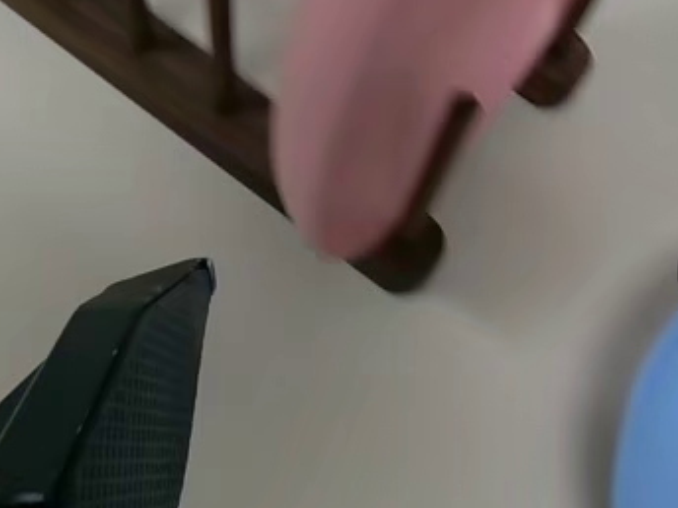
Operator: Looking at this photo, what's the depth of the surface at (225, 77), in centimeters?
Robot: About 23.3 cm from the camera.
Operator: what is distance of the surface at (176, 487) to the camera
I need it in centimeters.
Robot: 9.1 cm.
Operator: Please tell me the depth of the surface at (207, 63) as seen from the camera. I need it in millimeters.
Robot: Maybe 253 mm.
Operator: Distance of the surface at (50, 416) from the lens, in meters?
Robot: It's roughly 0.067 m from the lens.
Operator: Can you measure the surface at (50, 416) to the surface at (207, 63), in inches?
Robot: Best guess: 7.9 in.
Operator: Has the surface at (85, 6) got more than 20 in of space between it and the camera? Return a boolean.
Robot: False
